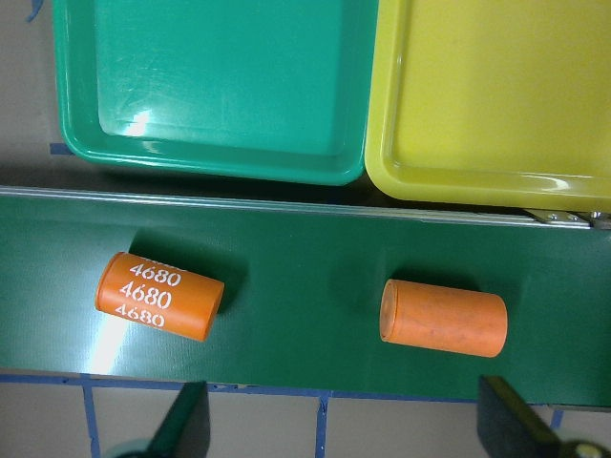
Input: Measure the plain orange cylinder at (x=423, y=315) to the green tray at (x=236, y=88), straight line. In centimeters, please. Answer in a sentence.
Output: The vector from the plain orange cylinder at (x=423, y=315) to the green tray at (x=236, y=88) has a length of 23.1 centimeters.
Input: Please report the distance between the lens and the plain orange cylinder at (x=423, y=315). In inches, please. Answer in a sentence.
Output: The estimated depth of the plain orange cylinder at (x=423, y=315) from the camera is 12.3 inches.
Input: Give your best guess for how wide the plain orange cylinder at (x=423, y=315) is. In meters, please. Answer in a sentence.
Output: The estimated width of the plain orange cylinder at (x=423, y=315) is 0.044 meters.
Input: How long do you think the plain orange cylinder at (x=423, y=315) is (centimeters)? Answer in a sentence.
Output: The longest side of the plain orange cylinder at (x=423, y=315) is approximately 8.9 centimeters.
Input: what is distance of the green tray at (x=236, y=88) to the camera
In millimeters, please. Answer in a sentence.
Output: The range from the camera to the green tray at (x=236, y=88) is 365 millimeters.
